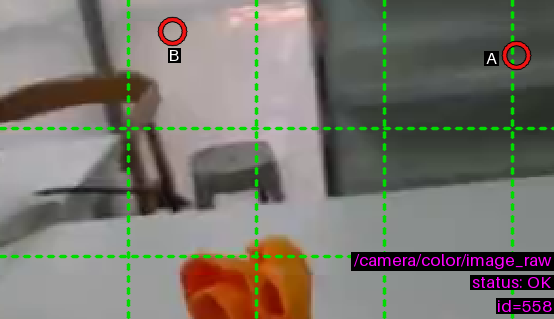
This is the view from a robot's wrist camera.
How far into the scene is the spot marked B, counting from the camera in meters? That's 1.87 meters.
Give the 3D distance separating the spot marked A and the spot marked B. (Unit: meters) About 1.02 meters apart.
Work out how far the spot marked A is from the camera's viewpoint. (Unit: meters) Estimated at 1.39 meters.
